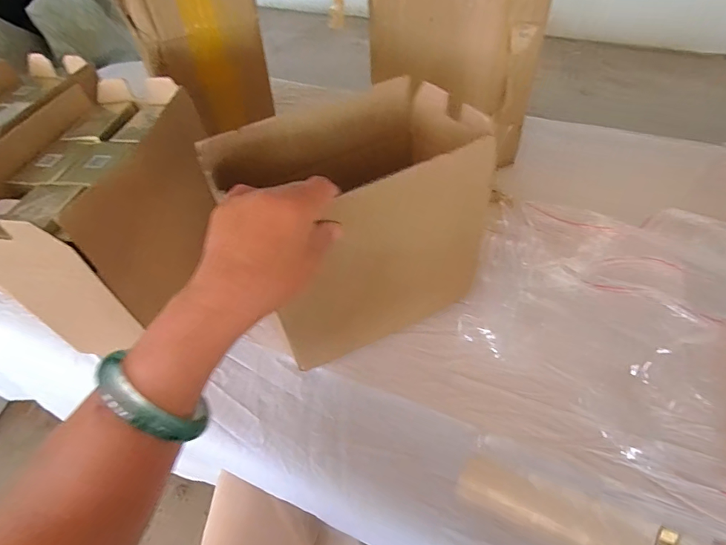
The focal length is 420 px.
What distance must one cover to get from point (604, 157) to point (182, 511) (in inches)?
45.45

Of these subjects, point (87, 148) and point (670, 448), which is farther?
point (87, 148)

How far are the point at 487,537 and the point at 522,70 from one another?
0.546 metres

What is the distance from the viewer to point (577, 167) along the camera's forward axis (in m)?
0.851

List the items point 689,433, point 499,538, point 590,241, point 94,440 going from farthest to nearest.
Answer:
point 590,241
point 689,433
point 499,538
point 94,440

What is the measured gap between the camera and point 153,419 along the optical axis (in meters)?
0.233

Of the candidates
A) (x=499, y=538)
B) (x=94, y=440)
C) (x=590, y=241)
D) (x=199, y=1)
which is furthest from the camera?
(x=199, y=1)

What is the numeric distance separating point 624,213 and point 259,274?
795 mm

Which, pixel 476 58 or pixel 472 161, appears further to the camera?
pixel 476 58

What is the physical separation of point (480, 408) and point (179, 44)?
25.75 inches

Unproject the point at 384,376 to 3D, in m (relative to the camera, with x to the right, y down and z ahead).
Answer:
(0.022, 0.110, 0.451)

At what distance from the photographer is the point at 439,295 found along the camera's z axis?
0.474 m

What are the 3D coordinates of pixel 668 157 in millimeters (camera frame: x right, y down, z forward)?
(543, -204, 755)

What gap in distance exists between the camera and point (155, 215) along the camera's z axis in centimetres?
39.8

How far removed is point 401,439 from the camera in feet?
1.335

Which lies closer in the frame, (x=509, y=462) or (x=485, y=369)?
(x=509, y=462)

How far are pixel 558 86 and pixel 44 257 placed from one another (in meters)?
2.639

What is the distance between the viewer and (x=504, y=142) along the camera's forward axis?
655 mm

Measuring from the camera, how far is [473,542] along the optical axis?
14.54 inches

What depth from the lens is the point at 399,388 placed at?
44.1cm

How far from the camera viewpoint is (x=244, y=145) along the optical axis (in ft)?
1.294

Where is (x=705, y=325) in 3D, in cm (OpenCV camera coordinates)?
(34.3, 5.3, 42.6)

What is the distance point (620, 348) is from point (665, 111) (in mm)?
2170
